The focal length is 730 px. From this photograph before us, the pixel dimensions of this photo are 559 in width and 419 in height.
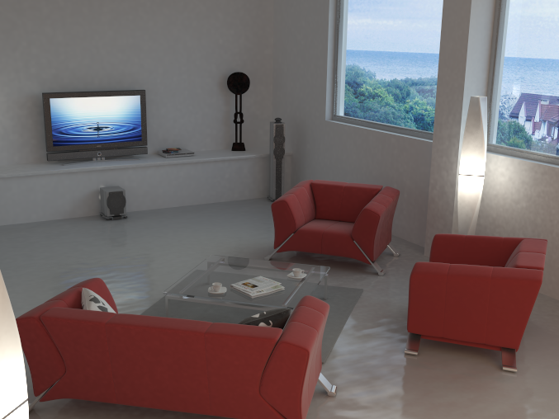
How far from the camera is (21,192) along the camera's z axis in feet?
29.6

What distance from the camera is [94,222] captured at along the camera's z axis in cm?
922

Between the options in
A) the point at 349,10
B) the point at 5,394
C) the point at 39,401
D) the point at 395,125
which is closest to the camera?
the point at 5,394

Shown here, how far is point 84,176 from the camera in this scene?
938cm

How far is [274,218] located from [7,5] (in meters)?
4.46

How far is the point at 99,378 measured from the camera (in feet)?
14.2

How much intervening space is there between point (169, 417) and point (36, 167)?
18.6 feet

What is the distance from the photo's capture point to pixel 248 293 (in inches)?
231

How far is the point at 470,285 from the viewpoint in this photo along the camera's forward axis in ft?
17.5

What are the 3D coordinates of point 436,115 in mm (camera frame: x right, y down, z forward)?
(1620, -974, 7681)

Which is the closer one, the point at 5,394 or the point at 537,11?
the point at 5,394

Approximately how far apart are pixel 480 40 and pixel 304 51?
3.40 meters

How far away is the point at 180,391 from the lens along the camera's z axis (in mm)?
4247

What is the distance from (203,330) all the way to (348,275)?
3.44m

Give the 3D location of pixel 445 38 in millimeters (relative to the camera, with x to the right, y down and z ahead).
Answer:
(1656, -1708, 7462)

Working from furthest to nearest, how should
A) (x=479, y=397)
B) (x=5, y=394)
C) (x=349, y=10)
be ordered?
(x=349, y=10)
(x=479, y=397)
(x=5, y=394)

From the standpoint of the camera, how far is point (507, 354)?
5.36 m

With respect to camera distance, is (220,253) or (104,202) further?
(104,202)

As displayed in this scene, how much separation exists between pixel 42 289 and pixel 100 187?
2866 mm

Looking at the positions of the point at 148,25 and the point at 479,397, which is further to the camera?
the point at 148,25

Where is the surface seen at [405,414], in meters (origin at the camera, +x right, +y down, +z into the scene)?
(0.80, 1.32, 4.66)

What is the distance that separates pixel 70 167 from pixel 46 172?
365 millimetres

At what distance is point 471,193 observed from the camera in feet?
23.1
